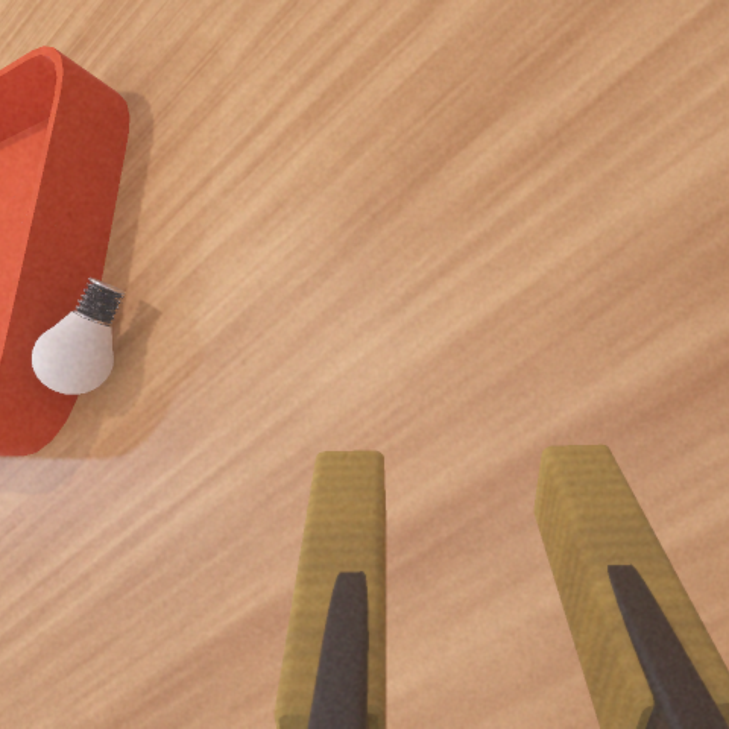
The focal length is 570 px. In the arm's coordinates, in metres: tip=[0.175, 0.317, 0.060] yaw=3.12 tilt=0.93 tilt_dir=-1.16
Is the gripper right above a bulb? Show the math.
Bulb: at (79, 343)
Going straight down, the gripper lands at: (544, 495)
Error right in the image ≈ -0.155 m
Error up in the image ≈ 0.059 m
Image right, in the arm's axes = (cos(yaw), sin(yaw)) = (cos(3.12), sin(3.12)) = (-1.000, 0.022)
Image up, in the arm's axes = (-sin(yaw), cos(yaw)) = (-0.022, -1.000)
Move = error right · image right + error up · image up = -0.155 · (-1.000, 0.022) + 0.059 · (-0.022, -1.000) = (0.154, -0.062) m
Goal = tip + move = (0.175, 0.317) + (0.154, -0.062) = (0.329, 0.255) m
Length of the move = √(0.154² + (-0.062)²) = 0.166 m
Lined up (within 0.02 m)? 0.166 ≥ 0.02, so no
